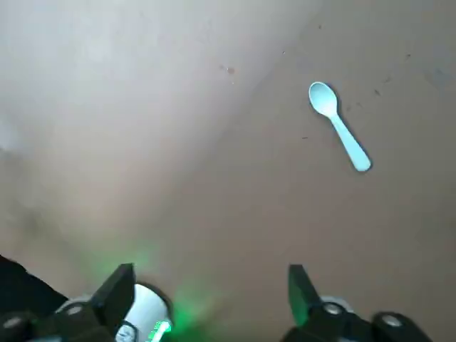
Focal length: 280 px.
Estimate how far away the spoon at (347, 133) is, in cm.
44.0
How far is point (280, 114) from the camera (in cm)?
43.5
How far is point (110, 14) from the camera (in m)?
0.437
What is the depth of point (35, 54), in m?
0.496
